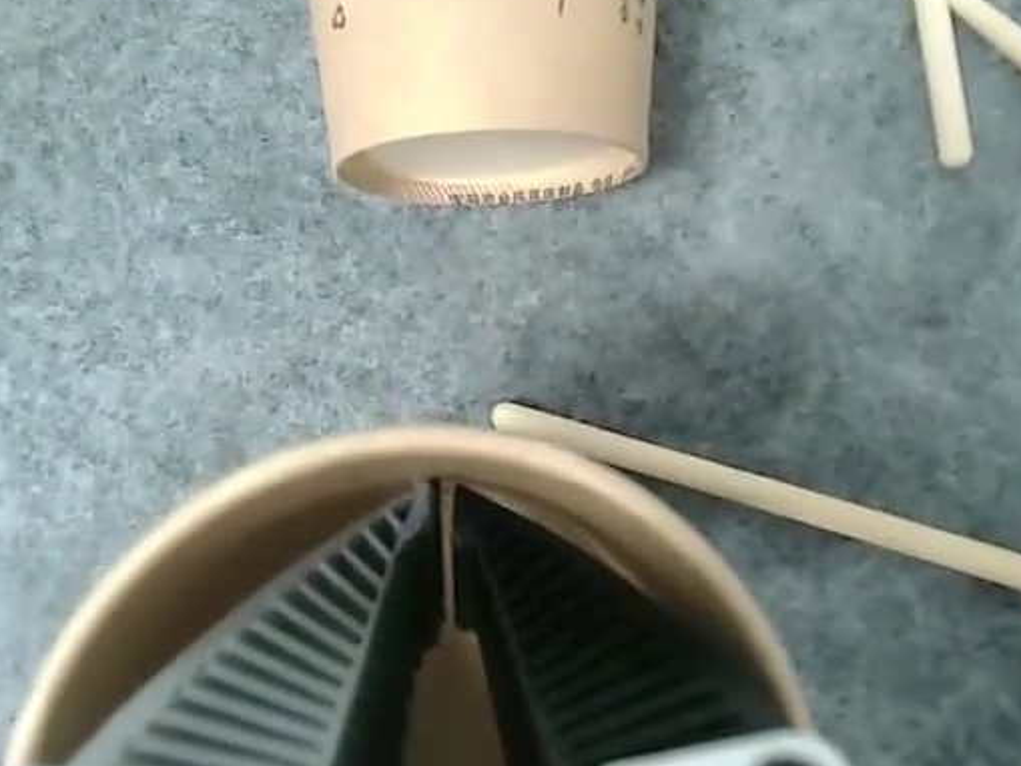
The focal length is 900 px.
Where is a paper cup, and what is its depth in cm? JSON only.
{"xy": [482, 5], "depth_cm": 11.9}
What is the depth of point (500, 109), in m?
0.119
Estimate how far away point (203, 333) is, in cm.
17.0
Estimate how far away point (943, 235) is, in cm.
15.4
